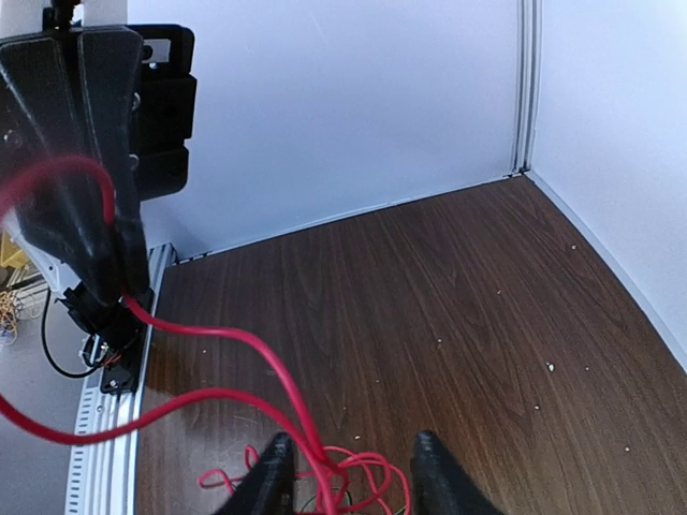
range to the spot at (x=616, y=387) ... 12.9 inches
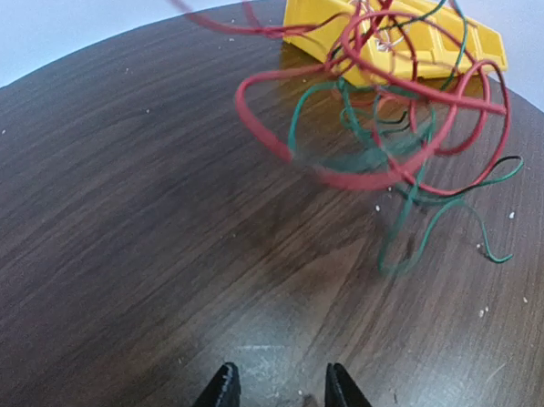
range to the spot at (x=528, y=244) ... 6.8 inches
